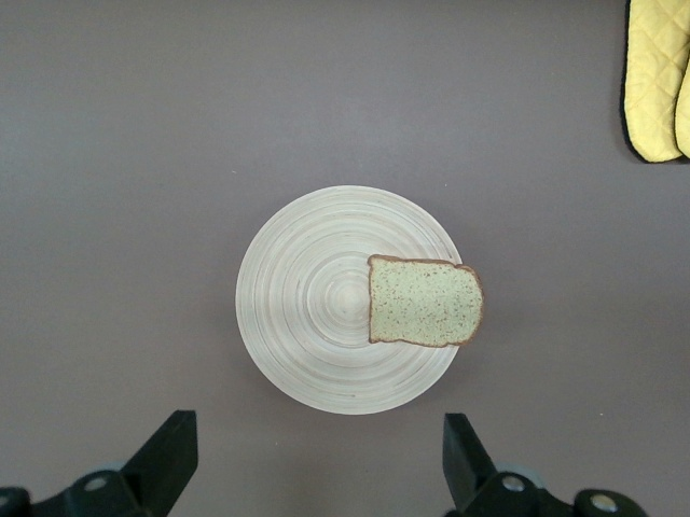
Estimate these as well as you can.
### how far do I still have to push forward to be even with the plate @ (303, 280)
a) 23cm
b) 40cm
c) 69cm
b) 40cm

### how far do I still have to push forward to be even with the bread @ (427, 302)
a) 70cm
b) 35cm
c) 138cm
b) 35cm

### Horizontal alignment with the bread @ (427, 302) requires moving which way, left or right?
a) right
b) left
a) right

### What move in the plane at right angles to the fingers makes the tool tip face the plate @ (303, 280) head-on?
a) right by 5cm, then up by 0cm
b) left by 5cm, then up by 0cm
b) left by 5cm, then up by 0cm

